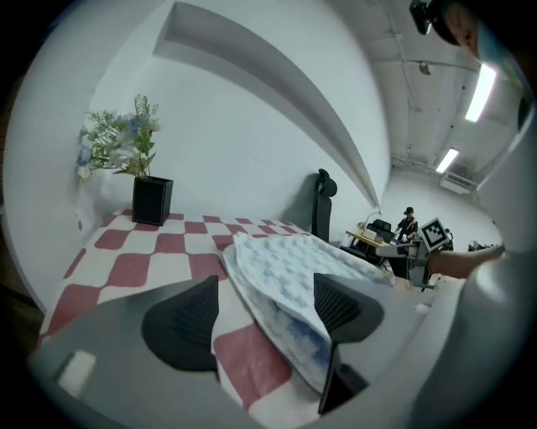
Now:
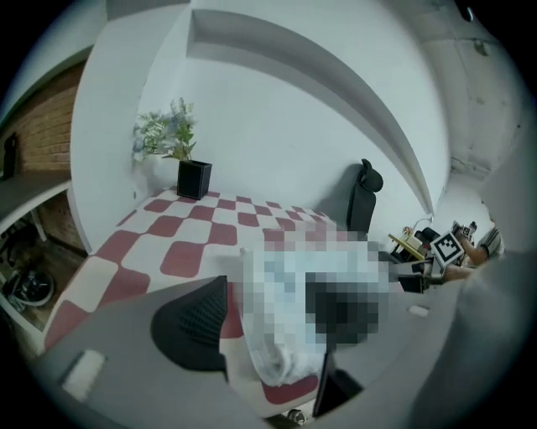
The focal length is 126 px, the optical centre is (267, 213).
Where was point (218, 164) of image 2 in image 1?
[178, 181]
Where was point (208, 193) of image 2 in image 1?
[170, 215]
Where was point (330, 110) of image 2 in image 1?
[291, 124]
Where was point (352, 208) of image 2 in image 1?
[317, 214]
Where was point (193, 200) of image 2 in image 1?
[154, 227]
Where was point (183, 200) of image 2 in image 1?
[142, 228]
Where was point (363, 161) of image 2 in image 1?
[320, 170]
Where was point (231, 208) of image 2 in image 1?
[202, 231]
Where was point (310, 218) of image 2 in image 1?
[281, 229]
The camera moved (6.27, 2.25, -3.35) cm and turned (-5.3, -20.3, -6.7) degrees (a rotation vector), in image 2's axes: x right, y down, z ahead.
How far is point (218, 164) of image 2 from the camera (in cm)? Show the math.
In image 1: (178, 181)
Lens distortion: too large to triangulate
Estimated depth ≈ 52.1 cm
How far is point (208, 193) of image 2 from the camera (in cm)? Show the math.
In image 1: (170, 215)
Lens distortion: too large to triangulate
Estimated depth ≈ 48.3 cm
